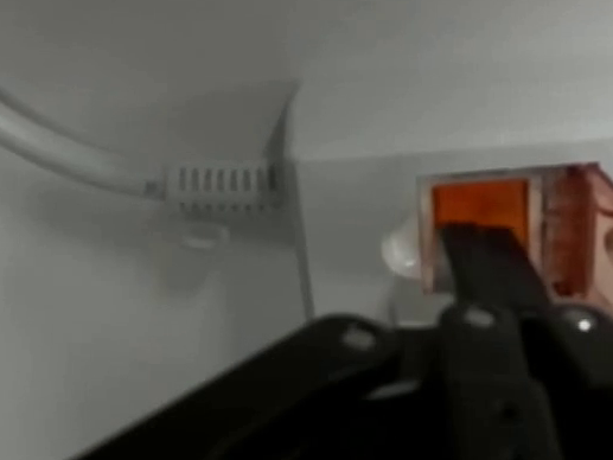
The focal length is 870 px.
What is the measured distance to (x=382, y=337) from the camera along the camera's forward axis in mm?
122

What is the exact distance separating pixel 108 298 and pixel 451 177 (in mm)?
111

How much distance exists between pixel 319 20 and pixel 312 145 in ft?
0.13

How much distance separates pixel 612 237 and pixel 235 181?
3.37 inches

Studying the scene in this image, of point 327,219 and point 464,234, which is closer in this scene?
point 464,234

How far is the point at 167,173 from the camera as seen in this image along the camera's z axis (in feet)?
0.68

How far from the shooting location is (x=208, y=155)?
226 millimetres

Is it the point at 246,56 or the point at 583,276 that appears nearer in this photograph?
the point at 583,276

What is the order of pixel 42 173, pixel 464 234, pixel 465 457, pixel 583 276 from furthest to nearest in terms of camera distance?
pixel 42 173
pixel 583 276
pixel 464 234
pixel 465 457

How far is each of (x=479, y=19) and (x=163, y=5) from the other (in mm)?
76

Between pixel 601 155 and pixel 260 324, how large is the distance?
0.370 ft

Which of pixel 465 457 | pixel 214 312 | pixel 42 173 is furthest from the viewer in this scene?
pixel 214 312

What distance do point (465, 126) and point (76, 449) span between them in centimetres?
16.9

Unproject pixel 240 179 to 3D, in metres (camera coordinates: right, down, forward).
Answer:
(-0.016, -0.012, 0.205)

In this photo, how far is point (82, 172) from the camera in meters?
0.20

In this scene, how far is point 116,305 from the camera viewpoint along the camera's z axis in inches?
9.83

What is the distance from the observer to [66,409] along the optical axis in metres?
0.27

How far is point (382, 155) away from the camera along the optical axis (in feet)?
0.60

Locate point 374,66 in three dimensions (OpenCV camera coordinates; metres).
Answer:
(0.017, -0.040, 0.213)

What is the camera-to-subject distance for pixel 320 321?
124 millimetres

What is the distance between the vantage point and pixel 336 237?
0.19 m

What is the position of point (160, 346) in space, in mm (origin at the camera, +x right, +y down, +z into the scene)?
(-42, 34, 257)

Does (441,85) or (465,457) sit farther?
(441,85)
